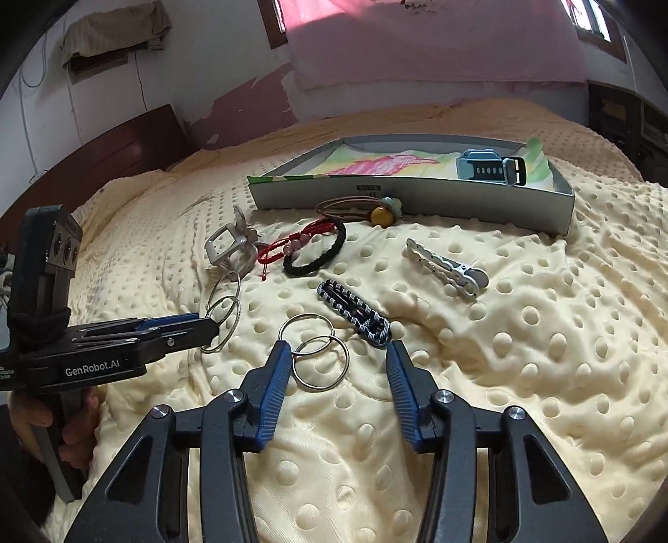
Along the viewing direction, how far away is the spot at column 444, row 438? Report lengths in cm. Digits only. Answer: 6.1
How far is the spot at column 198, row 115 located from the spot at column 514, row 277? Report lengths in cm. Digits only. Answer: 187.1
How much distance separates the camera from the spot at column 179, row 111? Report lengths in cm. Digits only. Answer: 124.1
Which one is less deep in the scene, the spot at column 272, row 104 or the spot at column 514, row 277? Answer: spot at column 514, row 277
